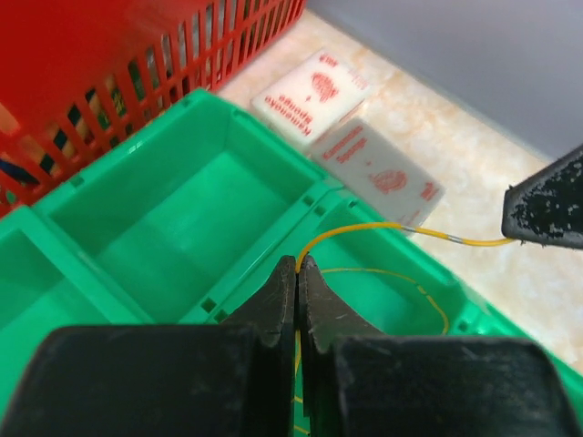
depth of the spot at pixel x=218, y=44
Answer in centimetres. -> 29.4
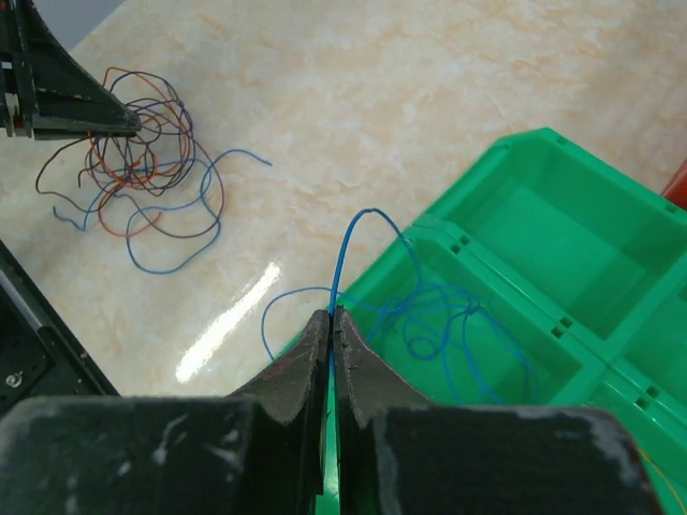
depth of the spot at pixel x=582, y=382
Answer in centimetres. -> 26.7
